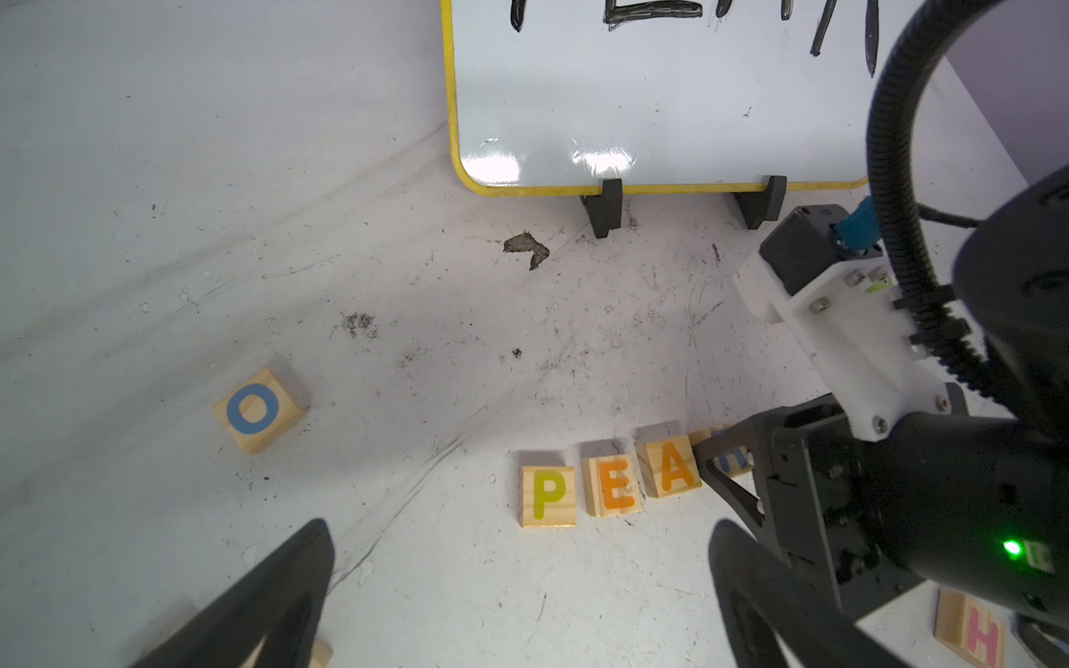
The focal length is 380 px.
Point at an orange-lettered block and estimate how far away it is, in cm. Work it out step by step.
Location: (610, 474)
Endpoints: (584, 489), (637, 482)
Size in pixels = sqrt((637 - 584)**2 + (489 - 482)**2) = 53 px
Actual size ~ 3.2 cm
Distance from the camera = focal length * actual size / size in pixels = 380 * 3.2 / 53 = 22.9 cm
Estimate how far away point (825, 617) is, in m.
0.065
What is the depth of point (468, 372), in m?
0.234
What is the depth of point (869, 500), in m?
0.141
